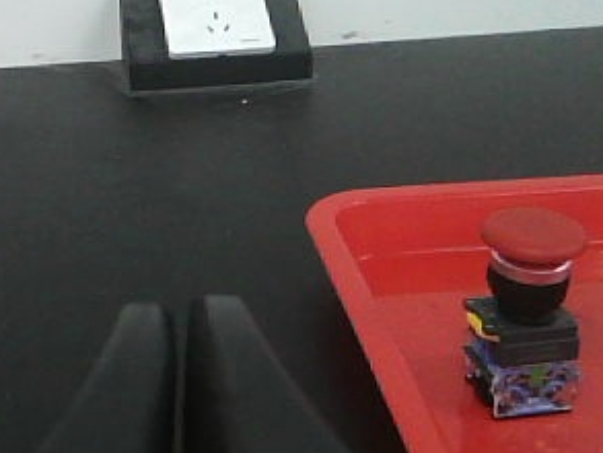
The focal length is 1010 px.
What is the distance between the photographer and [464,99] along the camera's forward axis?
0.768 meters

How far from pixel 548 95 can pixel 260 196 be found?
0.277 m

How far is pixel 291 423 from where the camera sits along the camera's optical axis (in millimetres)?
92

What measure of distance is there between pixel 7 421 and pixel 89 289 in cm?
10.6

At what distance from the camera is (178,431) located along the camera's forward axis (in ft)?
0.552

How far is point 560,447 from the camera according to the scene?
16.11 inches

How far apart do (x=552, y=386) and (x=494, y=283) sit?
1.88 inches

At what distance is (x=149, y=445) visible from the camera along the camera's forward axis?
0.087 meters

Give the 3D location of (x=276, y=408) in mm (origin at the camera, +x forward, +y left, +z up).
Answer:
(94, 2, -16)

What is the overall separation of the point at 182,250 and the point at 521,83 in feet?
1.200

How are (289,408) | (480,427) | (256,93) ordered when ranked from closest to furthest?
(289,408) < (480,427) < (256,93)

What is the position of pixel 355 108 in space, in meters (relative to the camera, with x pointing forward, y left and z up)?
(0.753, -0.040, 0.087)

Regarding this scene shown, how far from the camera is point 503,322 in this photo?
0.412 meters

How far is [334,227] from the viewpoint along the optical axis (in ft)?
1.658

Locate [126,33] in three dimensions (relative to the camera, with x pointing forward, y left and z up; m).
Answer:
(0.790, 0.137, 0.152)

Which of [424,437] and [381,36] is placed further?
[381,36]

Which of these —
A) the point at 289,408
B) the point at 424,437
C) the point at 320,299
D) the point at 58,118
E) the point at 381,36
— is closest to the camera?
the point at 289,408

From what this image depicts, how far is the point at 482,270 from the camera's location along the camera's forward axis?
527mm

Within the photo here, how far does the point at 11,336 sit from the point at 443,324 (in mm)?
199

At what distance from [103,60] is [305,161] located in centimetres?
27.5

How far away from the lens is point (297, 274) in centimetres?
52.6

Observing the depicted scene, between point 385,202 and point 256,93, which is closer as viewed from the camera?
point 385,202

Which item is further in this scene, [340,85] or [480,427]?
[340,85]
